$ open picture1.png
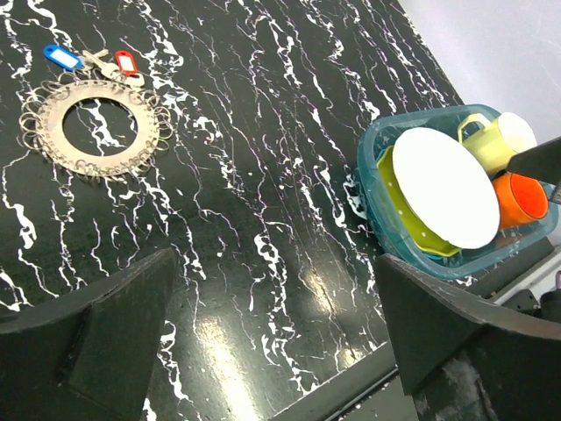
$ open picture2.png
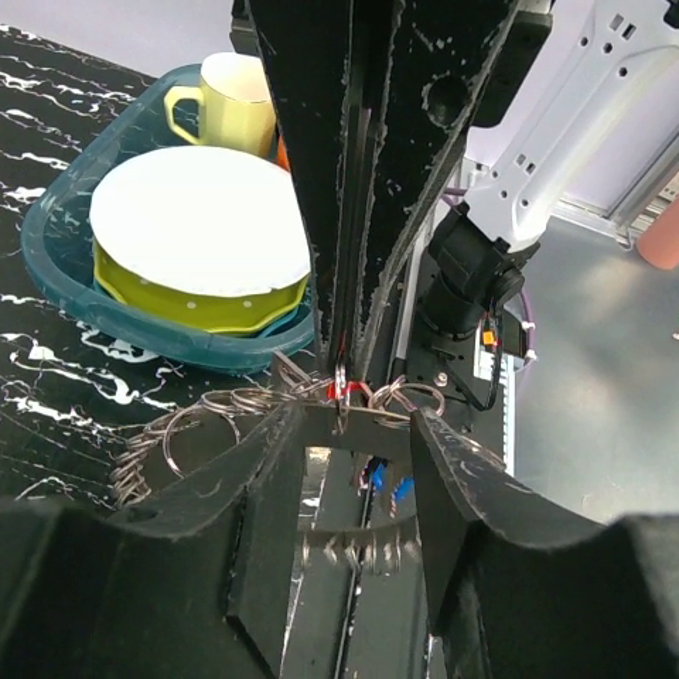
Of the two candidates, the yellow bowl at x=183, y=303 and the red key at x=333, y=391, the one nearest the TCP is the red key.
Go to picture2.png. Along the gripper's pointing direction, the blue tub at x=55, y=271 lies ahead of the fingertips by 22.1 centimeters.
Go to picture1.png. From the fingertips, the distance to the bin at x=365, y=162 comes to 34.2 centimeters.
